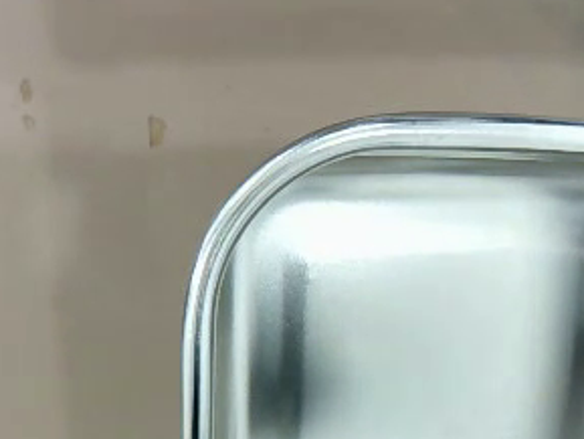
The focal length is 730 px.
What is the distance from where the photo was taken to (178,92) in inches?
12.13

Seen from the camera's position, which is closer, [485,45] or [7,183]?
[7,183]

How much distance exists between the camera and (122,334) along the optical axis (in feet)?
0.99

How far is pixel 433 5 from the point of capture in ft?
1.08

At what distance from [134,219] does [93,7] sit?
0.10m

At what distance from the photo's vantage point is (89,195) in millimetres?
301

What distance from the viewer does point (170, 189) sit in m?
0.31

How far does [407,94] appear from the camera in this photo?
326 millimetres

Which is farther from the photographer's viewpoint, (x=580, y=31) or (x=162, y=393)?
(x=580, y=31)

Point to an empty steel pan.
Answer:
[483, 433]

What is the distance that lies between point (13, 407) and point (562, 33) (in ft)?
1.02

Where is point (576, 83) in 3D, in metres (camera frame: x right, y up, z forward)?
(0.141, 0.069, 0.341)

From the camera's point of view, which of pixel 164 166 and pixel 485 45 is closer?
pixel 164 166

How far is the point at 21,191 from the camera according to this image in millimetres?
296

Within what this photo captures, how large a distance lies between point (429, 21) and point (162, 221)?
0.498 ft

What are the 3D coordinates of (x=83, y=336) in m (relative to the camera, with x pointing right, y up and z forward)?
(-0.088, -0.049, 0.300)

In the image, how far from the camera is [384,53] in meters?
0.32

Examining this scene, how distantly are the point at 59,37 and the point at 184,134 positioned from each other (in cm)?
6.9
